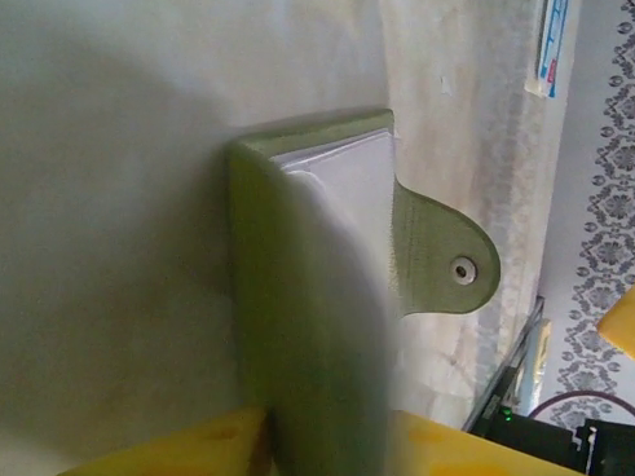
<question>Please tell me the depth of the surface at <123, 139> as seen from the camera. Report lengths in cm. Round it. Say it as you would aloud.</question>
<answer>eight centimetres</answer>
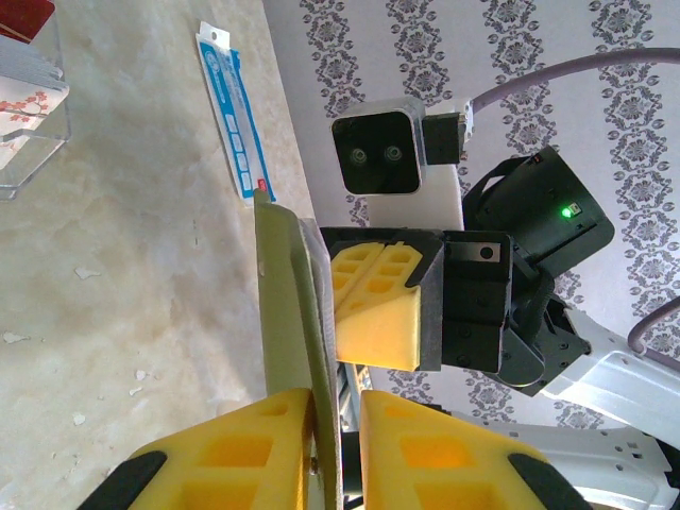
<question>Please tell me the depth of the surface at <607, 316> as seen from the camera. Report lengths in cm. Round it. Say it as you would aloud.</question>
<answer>sixty-five centimetres</answer>
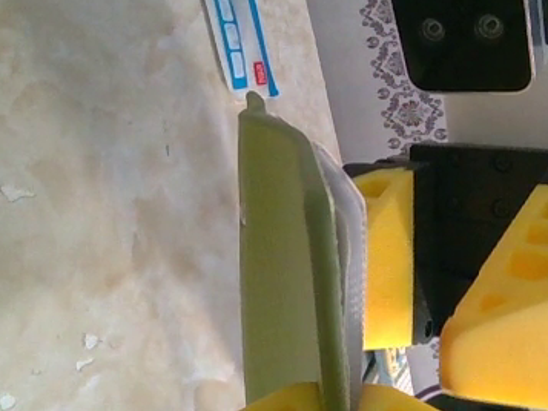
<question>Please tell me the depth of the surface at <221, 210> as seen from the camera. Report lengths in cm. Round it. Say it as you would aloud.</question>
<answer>thirty-nine centimetres</answer>
